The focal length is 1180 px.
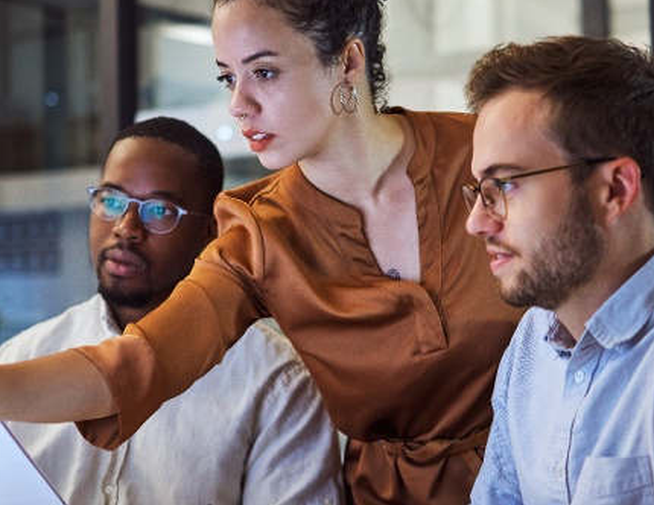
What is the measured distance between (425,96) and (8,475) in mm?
2099

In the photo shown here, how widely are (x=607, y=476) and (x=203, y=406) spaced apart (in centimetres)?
89

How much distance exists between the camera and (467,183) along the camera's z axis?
1976 millimetres

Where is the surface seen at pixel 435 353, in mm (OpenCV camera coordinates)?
(171, 159, 1846)

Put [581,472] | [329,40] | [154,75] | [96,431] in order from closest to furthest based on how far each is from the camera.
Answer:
[581,472] → [96,431] → [329,40] → [154,75]

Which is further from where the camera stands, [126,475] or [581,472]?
[126,475]

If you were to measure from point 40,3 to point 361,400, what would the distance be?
2934 millimetres

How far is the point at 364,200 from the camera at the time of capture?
6.49 feet

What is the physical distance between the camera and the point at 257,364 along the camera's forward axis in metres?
2.04

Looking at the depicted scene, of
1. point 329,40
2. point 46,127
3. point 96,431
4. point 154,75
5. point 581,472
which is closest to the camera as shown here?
point 581,472

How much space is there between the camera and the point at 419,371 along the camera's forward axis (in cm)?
185

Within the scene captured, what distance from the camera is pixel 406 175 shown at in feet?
6.52

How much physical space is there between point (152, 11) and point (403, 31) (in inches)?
29.4

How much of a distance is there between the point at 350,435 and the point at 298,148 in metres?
0.50

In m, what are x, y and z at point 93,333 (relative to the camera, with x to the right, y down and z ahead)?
(-0.44, 0.15, 2.20)

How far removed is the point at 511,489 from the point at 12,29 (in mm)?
3510

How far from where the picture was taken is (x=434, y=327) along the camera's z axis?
6.09ft

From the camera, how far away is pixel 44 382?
151 centimetres

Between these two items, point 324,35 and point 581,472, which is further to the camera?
point 324,35

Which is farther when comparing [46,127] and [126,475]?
[46,127]

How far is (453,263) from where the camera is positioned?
1.91m

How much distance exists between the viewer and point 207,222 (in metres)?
2.23

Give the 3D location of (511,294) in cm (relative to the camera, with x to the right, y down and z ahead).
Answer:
(23, 5, 145)
